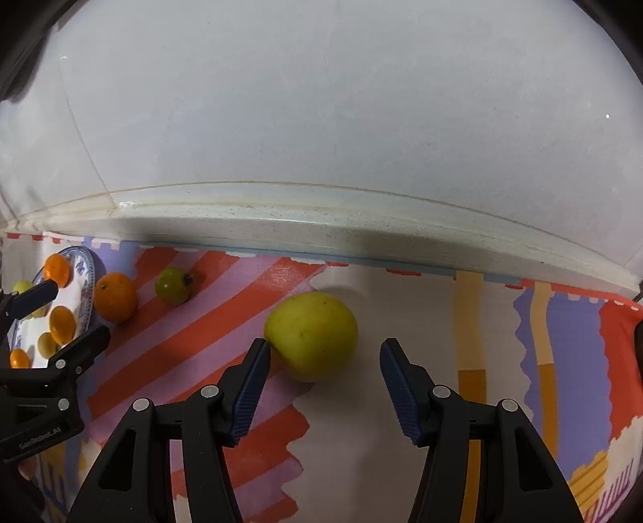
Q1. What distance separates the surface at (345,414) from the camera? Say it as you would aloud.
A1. thirteen centimetres

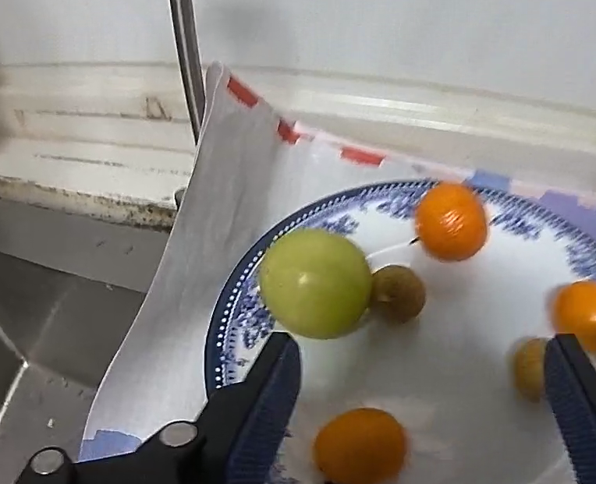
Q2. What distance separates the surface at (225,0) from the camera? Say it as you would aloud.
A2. twenty-seven centimetres

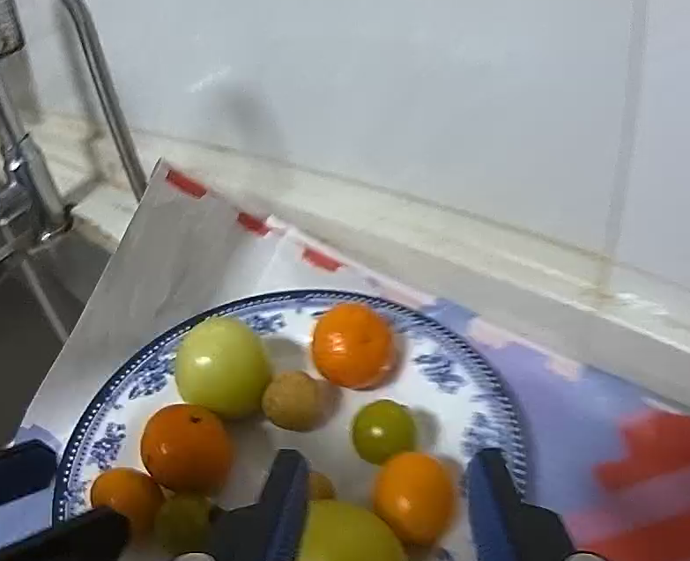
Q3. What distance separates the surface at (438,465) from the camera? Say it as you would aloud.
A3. twenty centimetres

